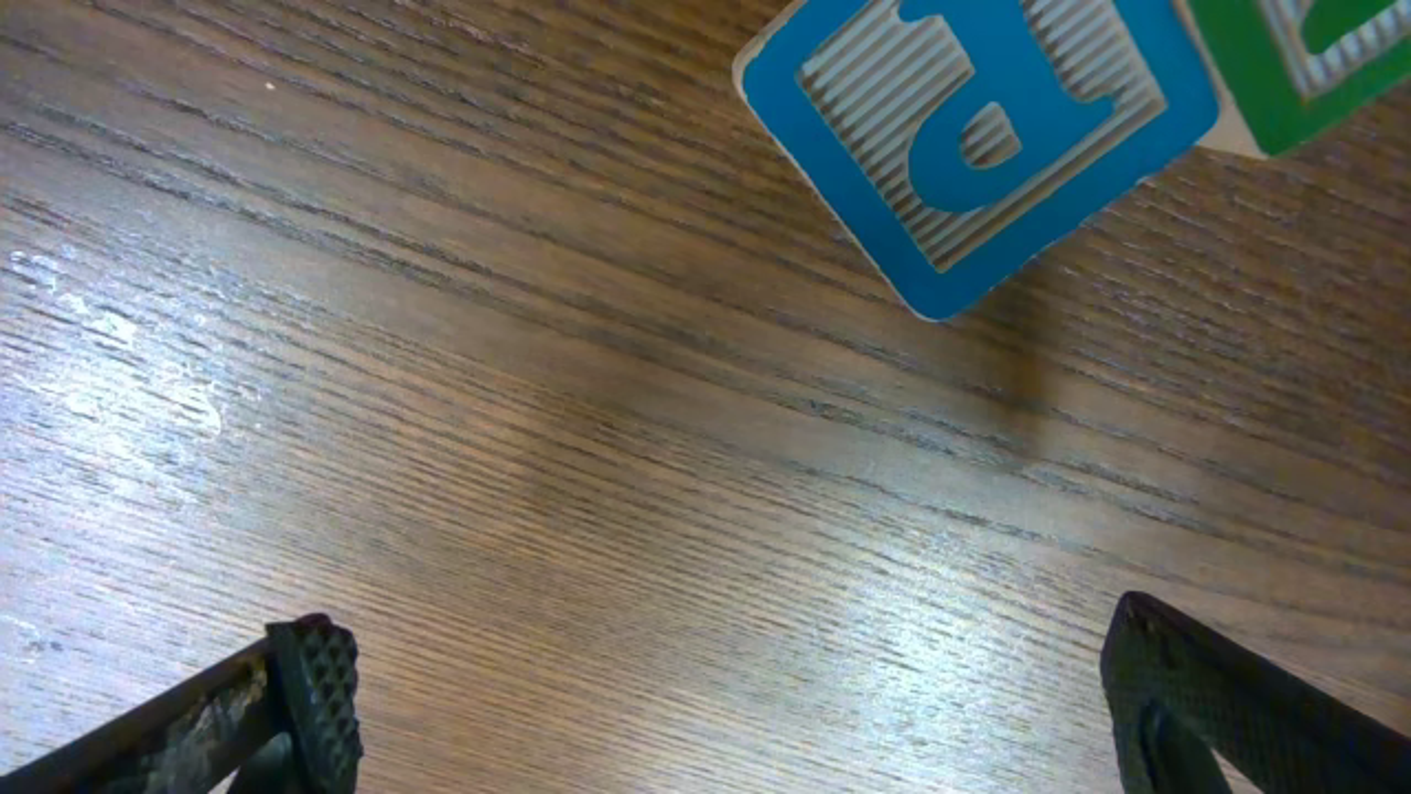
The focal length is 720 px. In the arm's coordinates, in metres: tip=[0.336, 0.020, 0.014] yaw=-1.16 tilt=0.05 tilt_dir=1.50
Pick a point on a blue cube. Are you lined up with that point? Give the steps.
Blue cube: pixel (984, 133)
Going straight down, the gripper lands at: (708, 543)
Error right in the image ≈ 0.023 m
Error up in the image ≈ 0.066 m
Image right, in the arm's axes = (cos(yaw), sin(yaw)) = (cos(-1.16), sin(-1.16)) = (0.399, -0.917)
Image up, in the arm's axes = (-sin(yaw), cos(yaw)) = (0.917, 0.399)
Move = error right × image right + error up × image up = 0.023 × (0.399, -0.917) + 0.066 × (0.917, 0.399) = (0.070, 0.005) m
Target = tip + move = (0.336, 0.020) + (0.070, 0.005) = (0.406, 0.025) m
Distance to move = √(0.070² + 0.005²) = 0.070 m
Lined up (within 0.02 m)? 0.070 ≥ 0.02, so no
